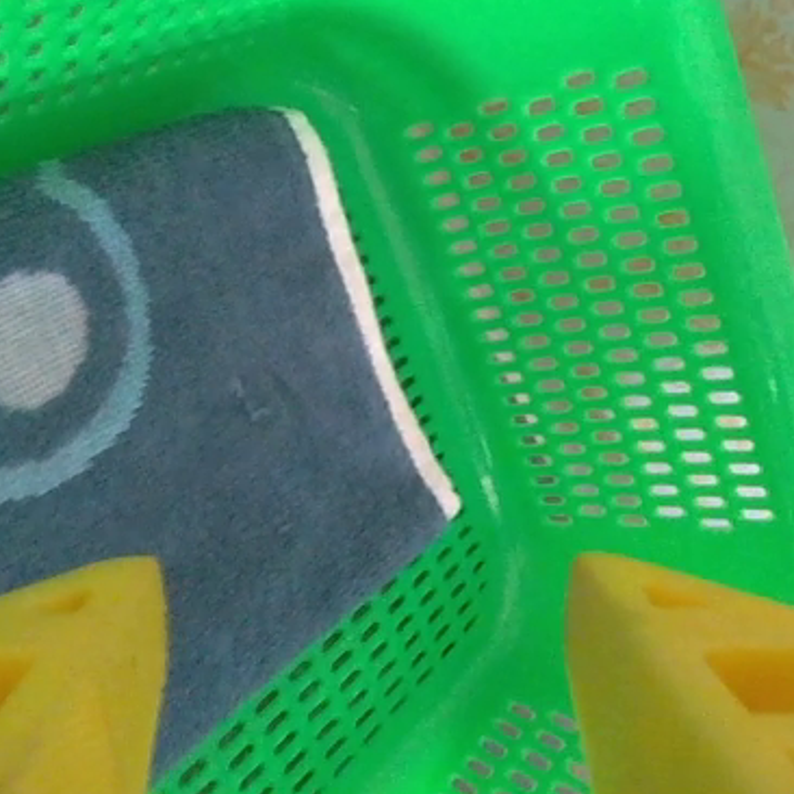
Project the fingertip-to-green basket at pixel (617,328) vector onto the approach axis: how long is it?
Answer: 12.4 centimetres.
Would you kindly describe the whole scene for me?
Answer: A bright green plastic basket with rows of small slots fills most of the view. Inside it lies a grey-blue cloth with a white edge, a light blue curved band and a pale round spot. Two yellow gripper fingers reach in from the lower left and lower right.
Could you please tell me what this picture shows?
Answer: The picture shows a folded grey-blue cloth with a pale edge lying in a green plastic basket, with two yellow gripper fingers in the foreground.
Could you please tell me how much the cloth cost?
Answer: I'm sorry, but the photo can't tell me what the cloth cost.
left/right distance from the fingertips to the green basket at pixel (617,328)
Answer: Right 6.5 centimetres.
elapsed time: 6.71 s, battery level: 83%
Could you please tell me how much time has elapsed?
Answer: The elapsed time is 6.71 s.
